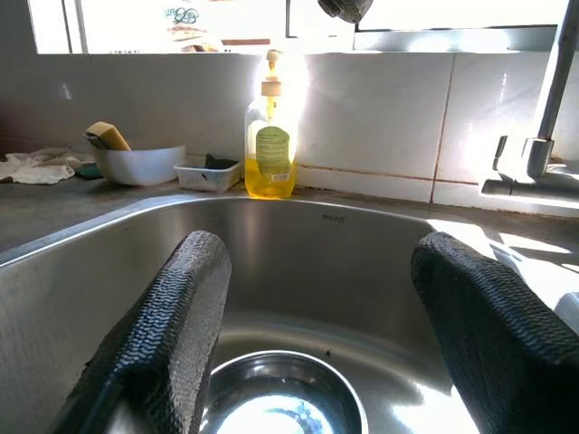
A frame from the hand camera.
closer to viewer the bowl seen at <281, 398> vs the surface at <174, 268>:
The surface at <174, 268>
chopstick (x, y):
Not in frame
